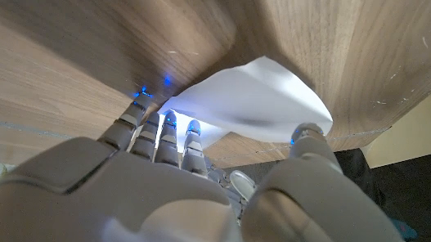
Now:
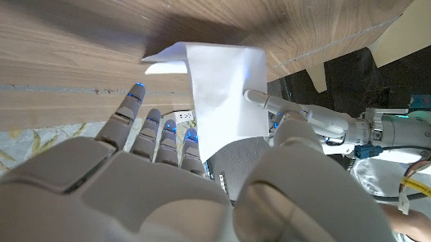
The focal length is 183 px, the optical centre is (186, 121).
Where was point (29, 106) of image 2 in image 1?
[4, 141]
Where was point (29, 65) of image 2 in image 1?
[9, 104]
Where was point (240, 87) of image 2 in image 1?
moved
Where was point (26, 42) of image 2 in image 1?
[10, 84]
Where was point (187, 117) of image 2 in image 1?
hidden
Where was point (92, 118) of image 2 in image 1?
hidden
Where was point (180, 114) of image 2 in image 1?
hidden
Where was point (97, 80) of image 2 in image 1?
[82, 130]
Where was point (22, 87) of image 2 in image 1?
out of view
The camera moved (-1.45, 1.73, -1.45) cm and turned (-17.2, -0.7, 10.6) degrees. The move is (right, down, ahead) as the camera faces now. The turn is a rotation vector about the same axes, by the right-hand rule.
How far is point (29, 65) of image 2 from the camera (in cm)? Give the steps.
Match in image 1: (9, 104)
Lens distortion: small, but non-square pixels can throw off triangulation
Estimated depth: about 19.4 cm
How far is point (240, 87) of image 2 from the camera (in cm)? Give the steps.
Match in image 1: it moved, so can't triangulate
Estimated depth: about 23.5 cm
